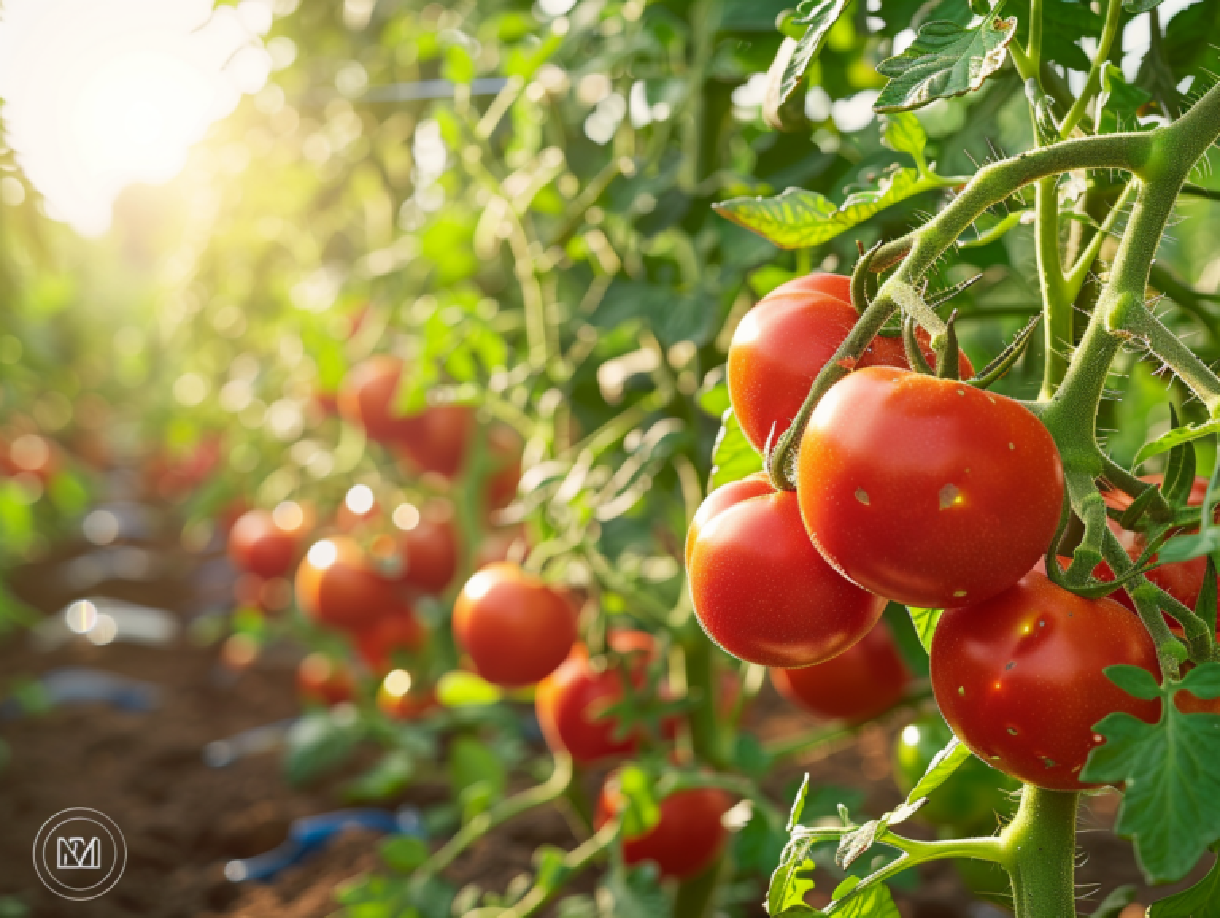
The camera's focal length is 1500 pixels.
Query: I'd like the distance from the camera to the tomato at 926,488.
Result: 390 millimetres
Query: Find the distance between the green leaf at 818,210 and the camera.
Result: 455 millimetres
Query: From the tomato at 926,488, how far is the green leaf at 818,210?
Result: 107 millimetres
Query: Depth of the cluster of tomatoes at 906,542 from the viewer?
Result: 390 millimetres
